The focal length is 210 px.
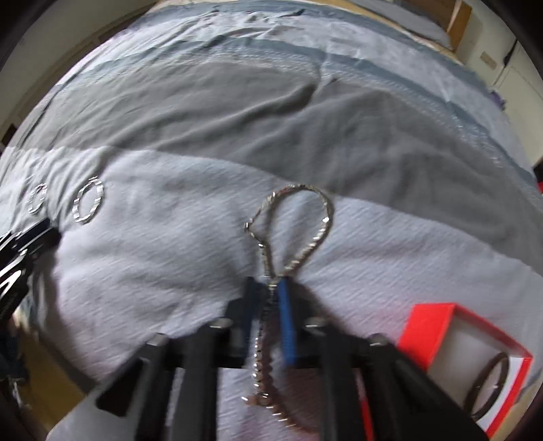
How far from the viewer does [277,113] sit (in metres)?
0.152

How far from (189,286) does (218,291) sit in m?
0.017

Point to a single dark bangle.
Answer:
(489, 387)

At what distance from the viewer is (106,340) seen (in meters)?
0.090

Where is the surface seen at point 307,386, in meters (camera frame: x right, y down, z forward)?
(0.022, 0.086, 0.088)

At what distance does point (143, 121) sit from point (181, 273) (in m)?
0.150

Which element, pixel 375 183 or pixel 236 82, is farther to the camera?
pixel 236 82

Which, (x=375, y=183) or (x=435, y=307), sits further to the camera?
(x=375, y=183)

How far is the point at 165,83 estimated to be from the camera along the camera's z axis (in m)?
0.174

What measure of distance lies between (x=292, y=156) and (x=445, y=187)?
0.451 ft

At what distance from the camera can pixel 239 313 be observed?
0.082m

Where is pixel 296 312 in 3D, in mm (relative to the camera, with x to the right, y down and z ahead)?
(12, 36, 84)

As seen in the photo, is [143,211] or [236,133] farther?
[236,133]

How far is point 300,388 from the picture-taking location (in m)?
0.088

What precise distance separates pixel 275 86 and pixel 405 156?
13.5cm

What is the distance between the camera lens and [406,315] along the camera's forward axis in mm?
99

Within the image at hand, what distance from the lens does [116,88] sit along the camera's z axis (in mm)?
185

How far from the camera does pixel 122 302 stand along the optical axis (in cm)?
10.1
